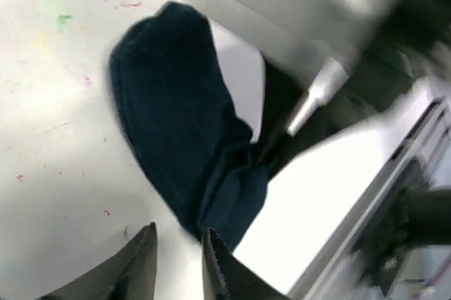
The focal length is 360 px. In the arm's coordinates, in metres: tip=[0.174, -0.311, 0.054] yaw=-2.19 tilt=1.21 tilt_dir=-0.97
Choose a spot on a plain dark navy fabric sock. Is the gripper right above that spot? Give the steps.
Plain dark navy fabric sock: at (189, 141)
Going straight down, the gripper lands at: (123, 239)
Gap right in the picture ≈ 0.032 m
Gap up in the picture ≈ 0.056 m
Picture right, in the arm's axes = (cos(yaw), sin(yaw)) = (cos(-2.19), sin(-2.19)) = (-0.580, -0.814)
Picture up, in the arm's axes = (-sin(yaw), cos(yaw)) = (0.814, -0.580)
Move = gap right · picture right + gap up · picture up = 0.032 · (-0.580, -0.814) + 0.056 · (0.814, -0.580) = (0.027, -0.059) m
Goal = tip + move = (0.174, -0.311) + (0.027, -0.059) = (0.201, -0.370) m
Distance to move = √(0.027² + (-0.059)²) = 0.065 m
Lined up (within 0.02 m)? 0.065 ≥ 0.02, so no
